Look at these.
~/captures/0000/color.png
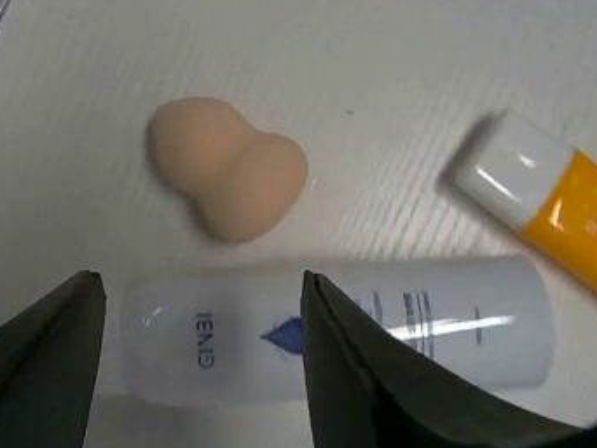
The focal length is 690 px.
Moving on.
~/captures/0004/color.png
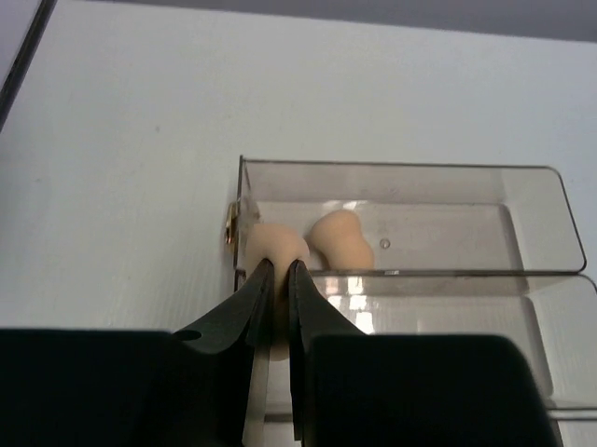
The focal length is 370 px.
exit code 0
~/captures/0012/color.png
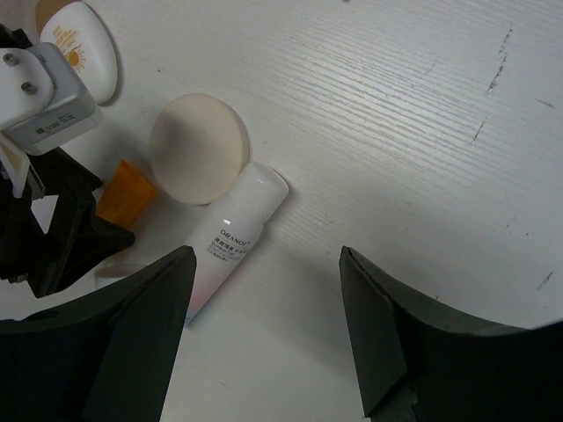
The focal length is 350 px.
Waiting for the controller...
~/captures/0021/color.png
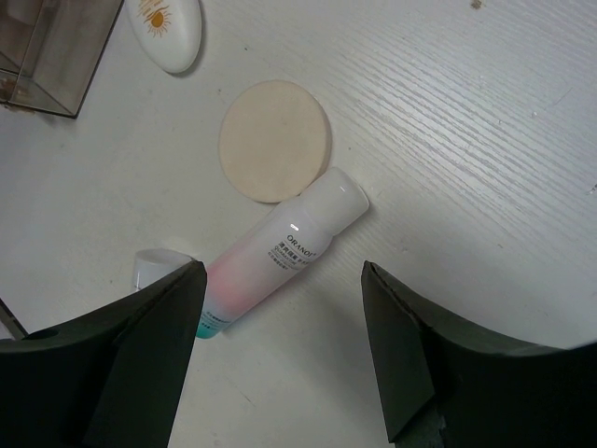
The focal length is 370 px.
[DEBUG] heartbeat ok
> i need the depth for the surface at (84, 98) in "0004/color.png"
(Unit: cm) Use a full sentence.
The surface at (84, 98) in "0004/color.png" appears at a camera distance of 33.3 centimeters.
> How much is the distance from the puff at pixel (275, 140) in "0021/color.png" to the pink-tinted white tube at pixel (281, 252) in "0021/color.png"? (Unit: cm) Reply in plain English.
Straight-line distance, the puff at pixel (275, 140) in "0021/color.png" to the pink-tinted white tube at pixel (281, 252) in "0021/color.png": 8.4 centimeters.
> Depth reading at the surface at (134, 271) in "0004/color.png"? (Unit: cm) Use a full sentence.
The surface at (134, 271) in "0004/color.png" has a depth from the camera of 27.7 centimeters.
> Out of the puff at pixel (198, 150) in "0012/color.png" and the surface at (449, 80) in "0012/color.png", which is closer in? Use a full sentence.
Comparing the puff at pixel (198, 150) in "0012/color.png" with the surface at (449, 80) in "0012/color.png", the nearer to the camera is the surface at (449, 80) in "0012/color.png".
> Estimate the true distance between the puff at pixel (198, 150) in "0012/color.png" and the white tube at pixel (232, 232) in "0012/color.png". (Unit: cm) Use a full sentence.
The puff at pixel (198, 150) in "0012/color.png" and the white tube at pixel (232, 232) in "0012/color.png" sit about 7.8 centimeters from each other.
